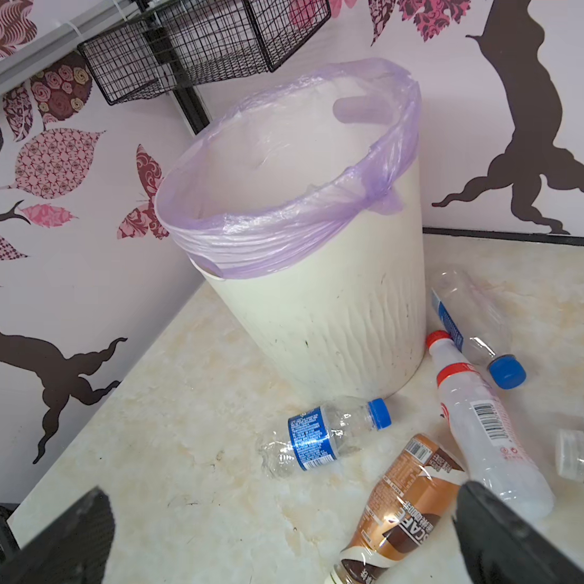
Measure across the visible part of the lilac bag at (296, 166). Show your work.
Actual size ~ 21.4 cm
Edges: (169, 231), (420, 105)
Size in pixels = sqrt((420 - 169)**2 + (231 - 105)**2) = 281 px
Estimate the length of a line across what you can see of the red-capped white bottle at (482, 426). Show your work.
Actual size ~ 5.5 cm
Edges: (456, 442), (507, 413)
Size in pixels = sqrt((507 - 456)**2 + (442 - 413)**2) = 59 px
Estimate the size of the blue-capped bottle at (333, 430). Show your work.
Actual size ~ 15.1 cm
Edges: (262, 460), (386, 408)
Size in pixels = sqrt((386 - 262)**2 + (460 - 408)**2) = 134 px
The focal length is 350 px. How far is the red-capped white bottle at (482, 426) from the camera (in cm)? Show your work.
Distance from the camera = focal length * actual size / size in pixels = 350 * 5.5 / 59 = 32.6 cm
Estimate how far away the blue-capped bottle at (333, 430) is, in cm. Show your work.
Distance from the camera = focal length * actual size / size in pixels = 350 * 15.1 / 134 = 39.4 cm
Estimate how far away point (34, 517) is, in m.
0.540
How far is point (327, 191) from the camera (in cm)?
24.0
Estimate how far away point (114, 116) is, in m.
0.644
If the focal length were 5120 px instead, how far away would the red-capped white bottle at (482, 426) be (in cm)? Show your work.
Distance from the camera = focal length * actual size / size in pixels = 5120 * 5.5 / 59 = 477.3 cm
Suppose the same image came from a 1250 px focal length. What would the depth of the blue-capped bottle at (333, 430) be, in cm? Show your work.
Distance from the camera = focal length * actual size / size in pixels = 1250 * 15.1 / 134 = 140.9 cm
